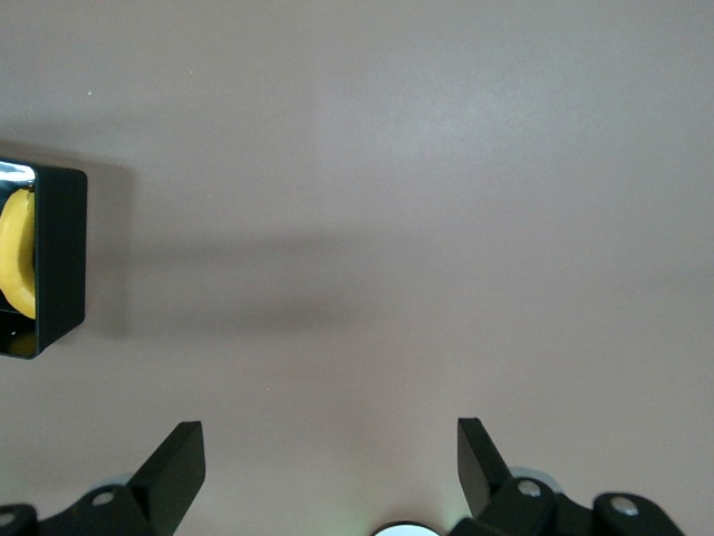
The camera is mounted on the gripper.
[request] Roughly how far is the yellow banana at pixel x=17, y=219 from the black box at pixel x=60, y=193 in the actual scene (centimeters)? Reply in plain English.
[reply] The yellow banana at pixel x=17, y=219 and the black box at pixel x=60, y=193 are 5.7 centimeters apart.
